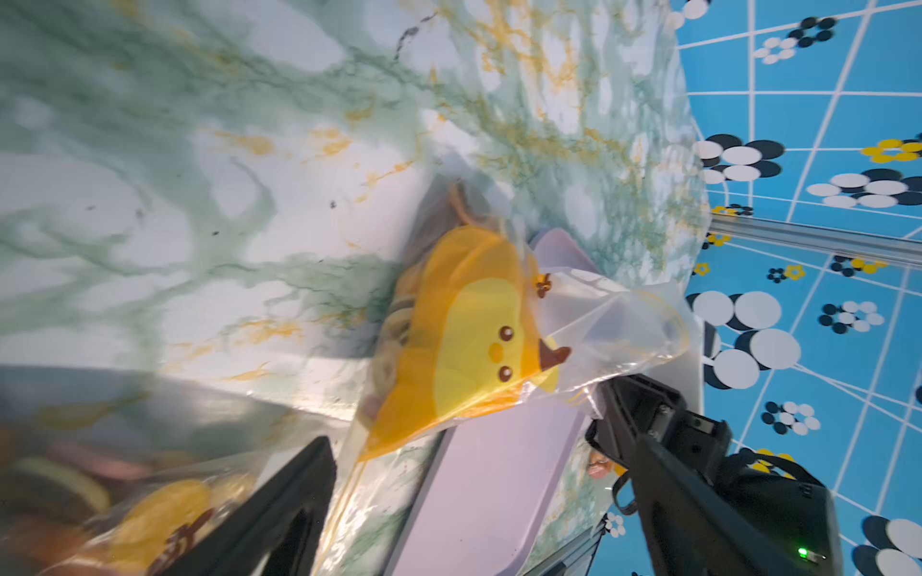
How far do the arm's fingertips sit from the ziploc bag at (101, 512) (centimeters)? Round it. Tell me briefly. Distance from the claw tips to the ziploc bag at (101, 512) is estimated at 13 cm.
